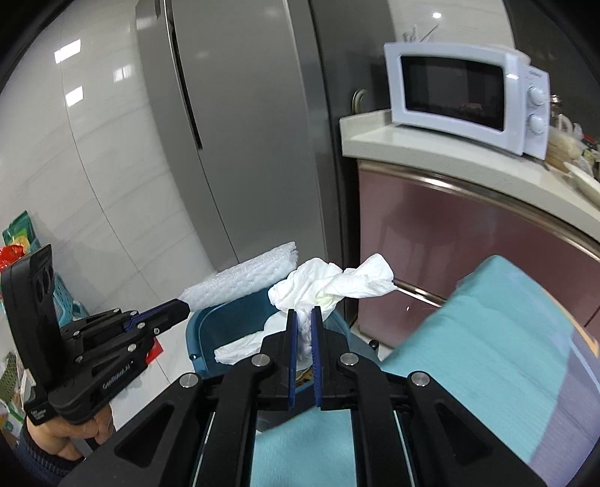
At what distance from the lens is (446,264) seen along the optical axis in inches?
18.22

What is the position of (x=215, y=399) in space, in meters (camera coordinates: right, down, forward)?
(-0.029, 0.046, 0.061)

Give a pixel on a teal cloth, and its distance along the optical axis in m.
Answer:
[488, 356], 0.147 m

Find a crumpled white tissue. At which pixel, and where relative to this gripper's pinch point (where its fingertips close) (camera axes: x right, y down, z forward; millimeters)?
(330, 285), offset (16, -21, 9)

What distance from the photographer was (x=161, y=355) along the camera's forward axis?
3.519 ft

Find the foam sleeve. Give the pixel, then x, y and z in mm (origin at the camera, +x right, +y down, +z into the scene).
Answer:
[244,279], at (-44, 16, 172)

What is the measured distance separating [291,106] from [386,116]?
31.5 centimetres

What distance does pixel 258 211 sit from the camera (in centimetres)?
73.6

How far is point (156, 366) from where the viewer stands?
40.01 inches

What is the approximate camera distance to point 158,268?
3.943ft

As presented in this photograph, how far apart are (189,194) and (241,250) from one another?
0.420 metres

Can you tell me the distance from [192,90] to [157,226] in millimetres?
823

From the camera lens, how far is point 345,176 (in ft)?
1.787

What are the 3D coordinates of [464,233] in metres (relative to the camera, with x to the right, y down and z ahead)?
(0.336, -0.052, 0.390)

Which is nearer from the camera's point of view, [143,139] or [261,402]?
[261,402]

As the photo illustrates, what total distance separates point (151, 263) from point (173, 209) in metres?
0.347

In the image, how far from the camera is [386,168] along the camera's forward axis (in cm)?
43.9

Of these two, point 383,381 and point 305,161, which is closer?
point 383,381

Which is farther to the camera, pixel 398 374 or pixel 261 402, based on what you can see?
pixel 398 374

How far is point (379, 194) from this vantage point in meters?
0.490
